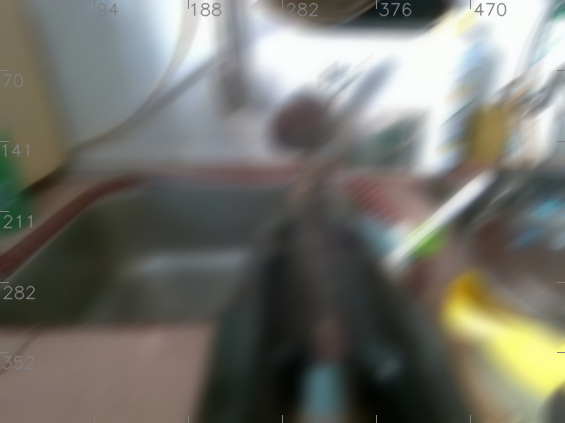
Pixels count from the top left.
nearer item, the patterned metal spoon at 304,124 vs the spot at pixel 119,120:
The patterned metal spoon at 304,124.
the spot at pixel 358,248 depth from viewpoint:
7.8 cm.
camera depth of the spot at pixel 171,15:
53.7 cm.
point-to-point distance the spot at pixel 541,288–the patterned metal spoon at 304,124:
18.4 cm.
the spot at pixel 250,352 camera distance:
5.7 cm.
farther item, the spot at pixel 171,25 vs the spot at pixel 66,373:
The spot at pixel 171,25.
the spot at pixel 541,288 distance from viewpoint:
20.8 cm.
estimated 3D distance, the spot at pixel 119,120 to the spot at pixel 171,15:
19.0 cm.
